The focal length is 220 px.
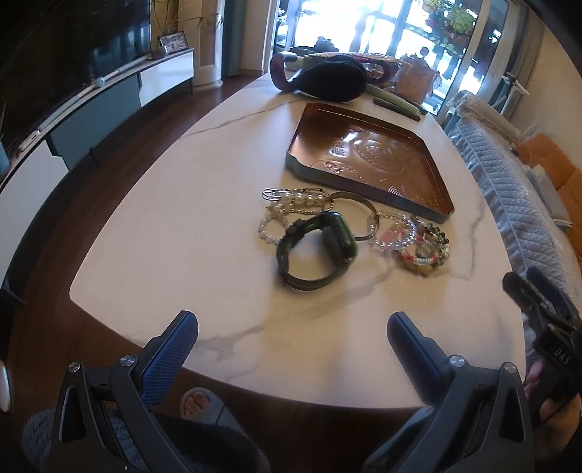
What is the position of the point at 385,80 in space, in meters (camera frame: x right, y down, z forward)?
(0.307, -0.542, 0.536)

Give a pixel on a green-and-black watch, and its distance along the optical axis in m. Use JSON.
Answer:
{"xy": [317, 251], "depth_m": 0.209}

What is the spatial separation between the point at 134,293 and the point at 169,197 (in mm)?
115

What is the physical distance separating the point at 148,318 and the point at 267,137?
286 mm

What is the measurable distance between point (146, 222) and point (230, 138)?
0.179 m

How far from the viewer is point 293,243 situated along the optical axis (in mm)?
196

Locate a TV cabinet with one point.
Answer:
(91,106)

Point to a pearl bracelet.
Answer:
[291,204]

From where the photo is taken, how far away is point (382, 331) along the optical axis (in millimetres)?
174

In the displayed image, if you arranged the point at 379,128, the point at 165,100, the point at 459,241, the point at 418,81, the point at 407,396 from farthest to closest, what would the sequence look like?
the point at 165,100
the point at 418,81
the point at 379,128
the point at 459,241
the point at 407,396

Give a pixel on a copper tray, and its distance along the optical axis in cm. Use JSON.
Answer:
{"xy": [367, 160], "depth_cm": 31.3}

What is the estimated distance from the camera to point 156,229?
0.197 m

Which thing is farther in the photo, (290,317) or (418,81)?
(418,81)

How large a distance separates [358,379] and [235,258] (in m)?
0.146

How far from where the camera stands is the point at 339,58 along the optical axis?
0.388m

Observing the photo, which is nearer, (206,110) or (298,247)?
(298,247)

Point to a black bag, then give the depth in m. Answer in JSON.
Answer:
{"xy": [327, 78], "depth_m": 0.370}

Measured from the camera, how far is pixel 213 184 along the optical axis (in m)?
0.240

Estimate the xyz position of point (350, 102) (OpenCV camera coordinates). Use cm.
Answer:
(14.9, -36.6, 46.9)

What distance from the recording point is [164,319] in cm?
15.3

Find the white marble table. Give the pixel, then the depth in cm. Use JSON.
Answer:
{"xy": [189, 233], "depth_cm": 20.0}

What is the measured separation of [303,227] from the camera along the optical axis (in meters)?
0.194

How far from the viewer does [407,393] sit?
5.64 inches
